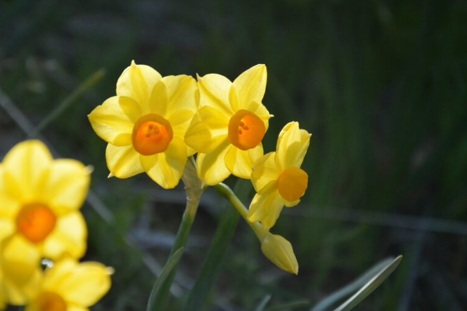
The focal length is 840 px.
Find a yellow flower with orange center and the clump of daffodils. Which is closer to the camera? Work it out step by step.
Yellow flower with orange center: pixel (27, 212), depth ~ 24.8 cm
Clump of daffodils: pixel (207, 133), depth ~ 29.3 cm
Compare the depths: 24.8 < 29.3
Closer: yellow flower with orange center
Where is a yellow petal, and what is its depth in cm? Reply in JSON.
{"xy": [79, 281], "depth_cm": 25.5}
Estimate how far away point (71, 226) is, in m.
0.249
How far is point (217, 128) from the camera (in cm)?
29.8
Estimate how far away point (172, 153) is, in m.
0.294
